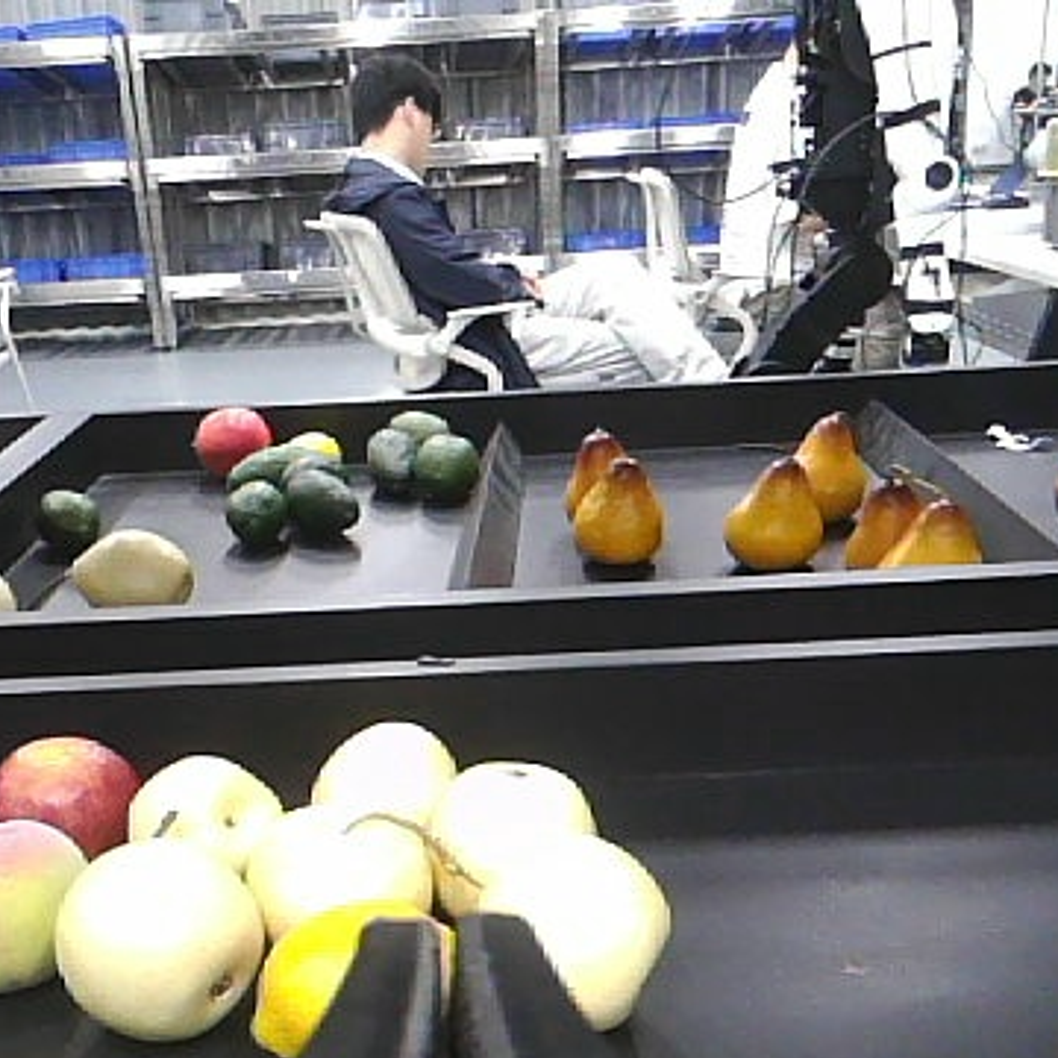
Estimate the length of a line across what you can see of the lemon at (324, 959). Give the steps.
Physical size ≈ 7.2 cm
Edge pixels: (252, 1033), (382, 901)
Size in the image = √((382 − 252)² + (1033 − 901)²) = 185 px
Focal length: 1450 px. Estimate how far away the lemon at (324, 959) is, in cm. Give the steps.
Depth = focal length × physical size / size in the image = 1450 × 7.2 / 185 = 56.4 cm
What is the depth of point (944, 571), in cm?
91.4
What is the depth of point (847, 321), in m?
2.48
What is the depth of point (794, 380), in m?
1.55
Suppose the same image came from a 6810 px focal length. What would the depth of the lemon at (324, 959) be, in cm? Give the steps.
Depth = focal length × physical size / size in the image = 6810 × 7.2 / 185 = 265.0 cm
